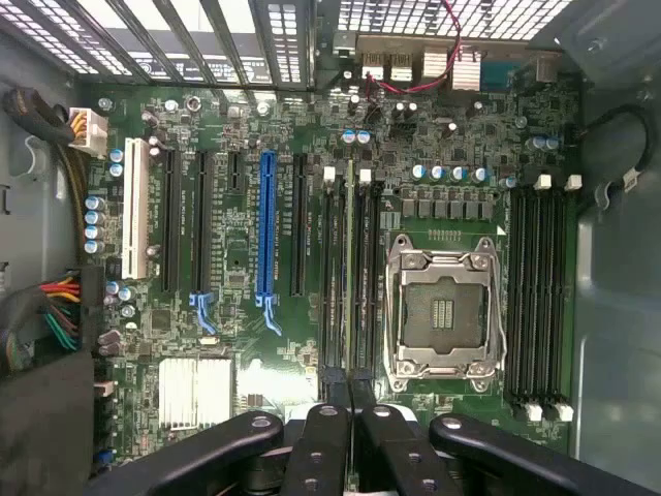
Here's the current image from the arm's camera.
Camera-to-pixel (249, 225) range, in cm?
Approximately 26.5 centimeters
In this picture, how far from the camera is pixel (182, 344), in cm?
Approximately 26.4 centimeters
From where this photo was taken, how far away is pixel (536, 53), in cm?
Approximately 24.4 centimeters
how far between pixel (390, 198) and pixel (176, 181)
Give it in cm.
Approximately 13.9 centimeters
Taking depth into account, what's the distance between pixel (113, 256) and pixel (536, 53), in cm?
Approximately 29.2 centimeters
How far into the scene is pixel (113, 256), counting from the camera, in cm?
Approximately 25.8 centimeters
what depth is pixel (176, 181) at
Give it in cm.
Approximately 25.8 centimeters
